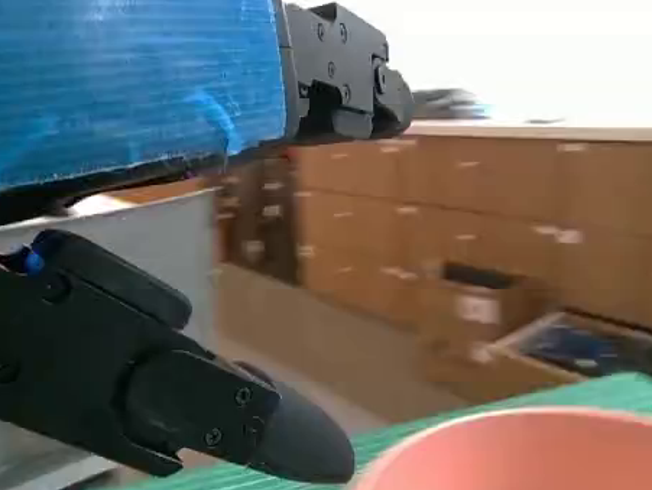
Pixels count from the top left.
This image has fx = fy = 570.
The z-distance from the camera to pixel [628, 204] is 63 in.
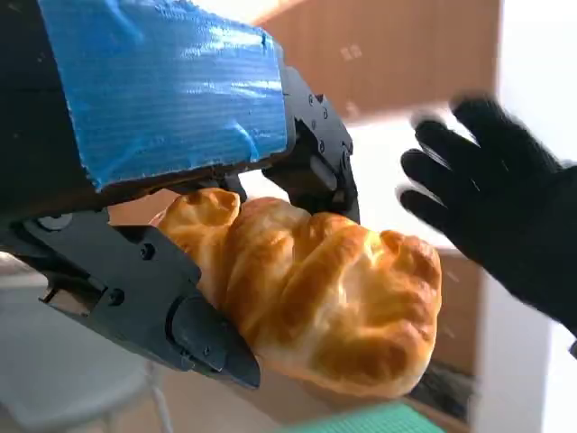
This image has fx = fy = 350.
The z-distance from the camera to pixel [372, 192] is 77 in.
